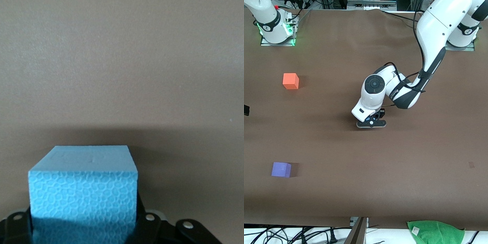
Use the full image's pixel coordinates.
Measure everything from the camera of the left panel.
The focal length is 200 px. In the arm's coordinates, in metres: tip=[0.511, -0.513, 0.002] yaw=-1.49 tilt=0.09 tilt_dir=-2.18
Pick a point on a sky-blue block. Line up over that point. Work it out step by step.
Sky-blue block: pixel (82, 189)
Spot straight below the gripper: (89, 194)
Gap right in the picture: about -0.003 m
Gap up in the picture: about 0.033 m
Picture right, in the arm's axes = (cos(yaw), sin(yaw)) = (cos(-1.49), sin(-1.49)) = (0.081, -0.997)
Picture up, in the arm's axes = (-sin(yaw), cos(yaw)) = (0.997, 0.081)
Move = gap right * picture right + gap up * picture up = -0.003 * (0.081, -0.997) + 0.033 * (0.997, 0.081) = (0.033, 0.006) m
Target = tip + move = (0.511, -0.513) + (0.033, 0.006) = (0.544, -0.507) m
Length of the move = sqrt(0.033^2 + 0.006^2) = 0.034 m
Lined up to begin with (within 0.02 m)? 0.034 >= 0.02, so no
